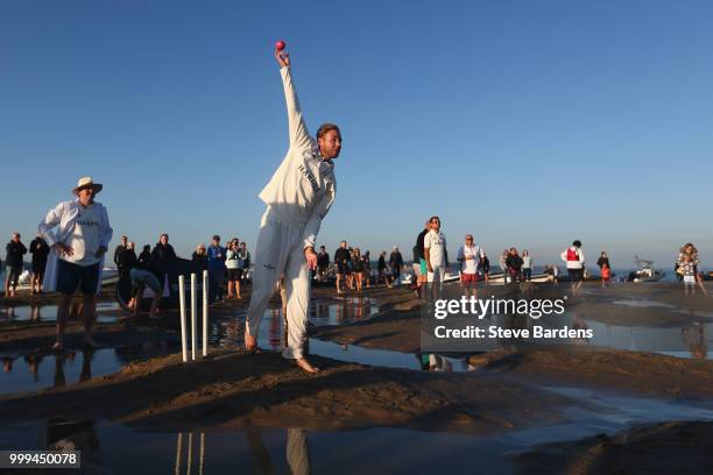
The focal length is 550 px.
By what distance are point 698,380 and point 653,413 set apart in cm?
185

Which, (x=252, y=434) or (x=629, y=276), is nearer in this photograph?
(x=252, y=434)

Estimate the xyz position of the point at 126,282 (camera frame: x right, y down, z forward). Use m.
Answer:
(-4.79, 0.93, 11.55)

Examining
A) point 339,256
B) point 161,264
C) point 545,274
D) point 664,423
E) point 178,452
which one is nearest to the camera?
point 178,452

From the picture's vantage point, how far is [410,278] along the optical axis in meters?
25.5

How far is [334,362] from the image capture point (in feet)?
16.3

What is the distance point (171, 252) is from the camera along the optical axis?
12703mm

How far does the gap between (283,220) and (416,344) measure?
3.89 m

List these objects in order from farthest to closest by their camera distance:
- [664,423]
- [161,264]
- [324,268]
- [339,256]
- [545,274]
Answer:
[545,274]
[324,268]
[339,256]
[161,264]
[664,423]

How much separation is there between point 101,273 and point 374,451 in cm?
503

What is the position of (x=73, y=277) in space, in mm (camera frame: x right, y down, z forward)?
(-3264, 464, 6406)

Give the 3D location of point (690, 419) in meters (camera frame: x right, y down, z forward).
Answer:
(2.45, 1.34, 4.08)

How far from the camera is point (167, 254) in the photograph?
1253 centimetres

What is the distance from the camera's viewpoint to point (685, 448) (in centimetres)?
319

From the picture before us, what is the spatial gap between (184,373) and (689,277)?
18597 mm

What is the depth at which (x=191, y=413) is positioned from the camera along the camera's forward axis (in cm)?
361

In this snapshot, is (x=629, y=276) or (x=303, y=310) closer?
(x=303, y=310)

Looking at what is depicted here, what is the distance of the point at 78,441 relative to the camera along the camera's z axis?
3100 millimetres

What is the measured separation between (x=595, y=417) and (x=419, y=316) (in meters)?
6.99

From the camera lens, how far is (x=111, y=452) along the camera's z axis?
9.68 feet

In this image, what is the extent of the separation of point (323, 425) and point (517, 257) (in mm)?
23615

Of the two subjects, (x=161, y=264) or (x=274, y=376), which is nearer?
(x=274, y=376)

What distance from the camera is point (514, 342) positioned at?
8461 millimetres
